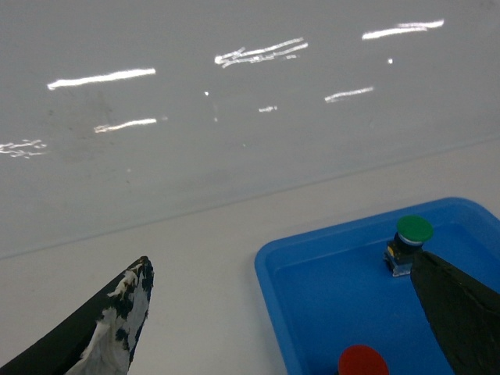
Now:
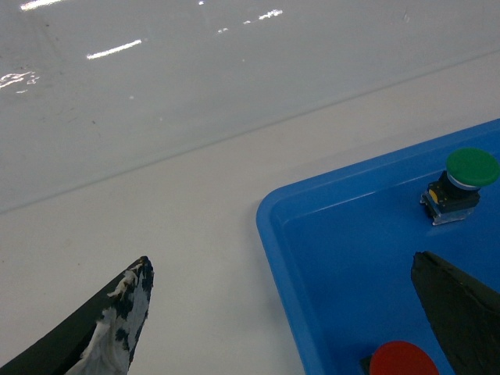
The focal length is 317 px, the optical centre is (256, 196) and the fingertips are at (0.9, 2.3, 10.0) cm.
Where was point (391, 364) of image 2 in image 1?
[354, 361]
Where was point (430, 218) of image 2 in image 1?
[391, 271]
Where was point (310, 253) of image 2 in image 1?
[296, 294]
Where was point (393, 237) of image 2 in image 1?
[362, 284]
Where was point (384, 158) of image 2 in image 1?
[356, 223]
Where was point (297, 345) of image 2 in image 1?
[284, 360]
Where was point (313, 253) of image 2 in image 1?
[299, 294]
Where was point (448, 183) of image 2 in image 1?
[400, 241]
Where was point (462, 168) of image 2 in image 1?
[407, 228]
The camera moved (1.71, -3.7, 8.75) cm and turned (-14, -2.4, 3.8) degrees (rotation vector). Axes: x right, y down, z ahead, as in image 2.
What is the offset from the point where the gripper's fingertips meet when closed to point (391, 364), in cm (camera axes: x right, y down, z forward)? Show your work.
Match in image 1: (354, 361)
Lens distortion: small
Corrected for the turn = (354, 361) rotated by (14, 2.4, -3.8) degrees = (367, 267)
Parallax in y = 267 - 364 = -97 px
Pixels from centre = 267 - 196 = 71 px
Depth = (focal length × move down - pixels from centre × move ahead) / parallax = (317 × (-3.7) - 71 × 8.75) / (-97) = (-1172.9 - 621.25) / (-97) = -1794.15 / (-97) = 18.5 cm
Right of the camera = (x - centre x) × depth / focal length = (391 - 256) × 18.5 / 317 = 7.9 cm
Down from the camera = (y - centre y) × depth / focal length = (364 - 196) × 18.5 / 317 = 9.8 cm
From the fingertips = (right, down, depth) - fingertips = (7.9, 9.8, 18.5) - (0.9, 2.3, 10.0) = (7.0, 7.5, 8.5) cm
Between the fingers? no
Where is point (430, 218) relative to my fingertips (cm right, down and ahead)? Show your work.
Match in image 1: (391, 271)
Lens distortion: small
Corrected for the turn = (391, 271) rotated by (14, 2.4, -3.8) degrees = (406, 183)
Parallax in y = 183 - 218 = -35 px
Pixels from centre = 183 - 196 = -13 px
Depth = (focal length × move down - pixels from centre × move ahead) / parallax = (317 × (-3.7) - (-13) × 8.75) / (-35) = (-1172.9 - (-113.75)) / (-35) = -1059.15 / (-35) = 30.3 cm
Right of the camera ≈ 16.8 cm
Down from the camera ≈ 2.1 cm
From the fingertips = (right, down, depth) - fingertips = (16.8, 2.1, 30.3) - (0.9, 2.3, 10.0) = (15.9, -0.2, 20.3) cm
Between the fingers? no
